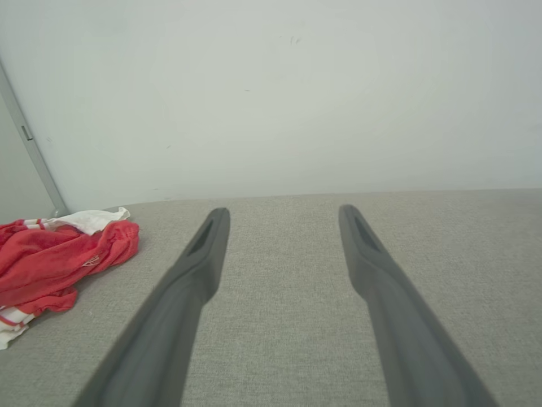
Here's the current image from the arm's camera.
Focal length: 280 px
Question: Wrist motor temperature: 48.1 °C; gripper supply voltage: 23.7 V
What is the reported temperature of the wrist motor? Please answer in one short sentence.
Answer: The wrist motor temperature is 48.1 °C.

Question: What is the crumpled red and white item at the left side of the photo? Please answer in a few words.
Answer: A crumpled piece of fabric

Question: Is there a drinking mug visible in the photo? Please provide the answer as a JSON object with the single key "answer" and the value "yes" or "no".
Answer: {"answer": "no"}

Question: which one closer to camera, the spot at [97, 54] or the spot at [34, 265]?
Answer: spot at [34, 265]

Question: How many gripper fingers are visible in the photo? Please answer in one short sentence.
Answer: There are two gripper fingers visible.

